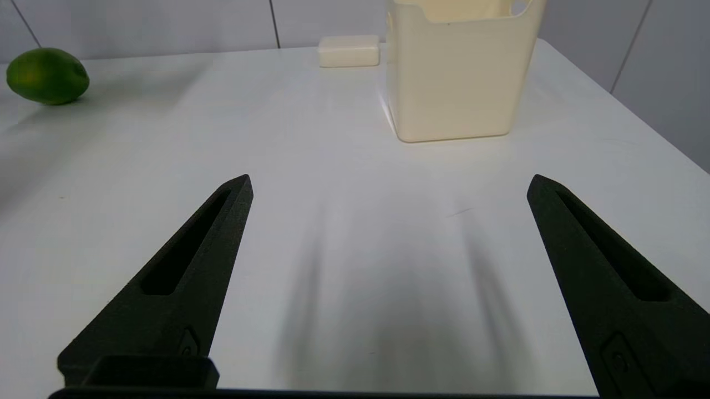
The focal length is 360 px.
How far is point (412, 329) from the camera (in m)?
0.21
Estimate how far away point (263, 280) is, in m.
0.24
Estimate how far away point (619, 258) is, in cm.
9.6
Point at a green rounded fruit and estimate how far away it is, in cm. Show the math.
Pixel: (47, 75)
Endpoints: (47, 47), (47, 105)
Size in pixels = 105 − 47 = 58 px
True size ≈ 6.6 cm
Depth = focal length × true size ÷ size in pixels = 360 × 6.6 ÷ 58 = 41.0 cm
